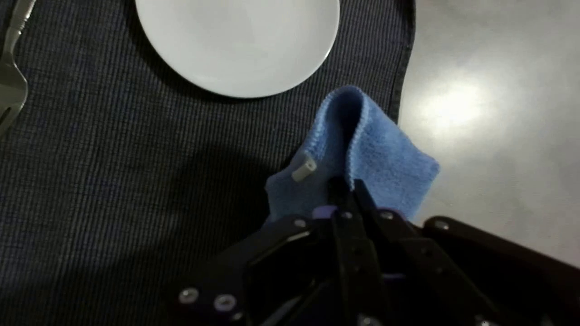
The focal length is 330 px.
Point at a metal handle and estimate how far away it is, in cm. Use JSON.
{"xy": [23, 14], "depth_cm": 21.1}
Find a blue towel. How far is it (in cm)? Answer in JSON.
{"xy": [357, 147], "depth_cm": 15.5}
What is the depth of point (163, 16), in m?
0.22
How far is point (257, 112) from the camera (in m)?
0.24
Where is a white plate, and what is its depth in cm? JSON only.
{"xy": [246, 46], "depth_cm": 23.7}
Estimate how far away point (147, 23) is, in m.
0.22
